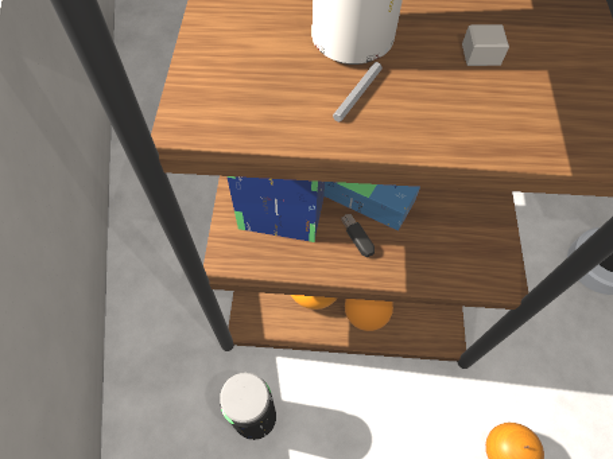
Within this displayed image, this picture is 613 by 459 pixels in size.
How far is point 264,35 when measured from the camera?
15.64 inches

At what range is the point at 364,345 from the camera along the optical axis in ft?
2.259

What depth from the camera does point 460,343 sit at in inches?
27.26

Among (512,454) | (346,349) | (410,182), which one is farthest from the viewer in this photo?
(346,349)

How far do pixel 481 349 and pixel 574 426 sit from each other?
0.190 m

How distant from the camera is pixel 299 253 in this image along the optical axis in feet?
1.738

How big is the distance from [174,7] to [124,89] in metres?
0.965

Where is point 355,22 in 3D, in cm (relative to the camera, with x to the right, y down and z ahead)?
(3.3, -14.4, 34.3)

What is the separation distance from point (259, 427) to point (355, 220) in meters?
0.272

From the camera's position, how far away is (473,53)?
1.211 feet

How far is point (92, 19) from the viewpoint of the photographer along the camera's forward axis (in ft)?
0.765

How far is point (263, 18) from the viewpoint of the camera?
1.340 ft

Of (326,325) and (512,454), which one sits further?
(326,325)

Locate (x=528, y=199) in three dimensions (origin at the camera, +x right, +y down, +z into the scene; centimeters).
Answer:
(38.8, -5.0, 84.7)

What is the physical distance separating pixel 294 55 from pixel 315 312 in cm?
42.3

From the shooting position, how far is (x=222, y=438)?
63.1 cm

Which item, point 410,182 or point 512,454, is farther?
point 512,454
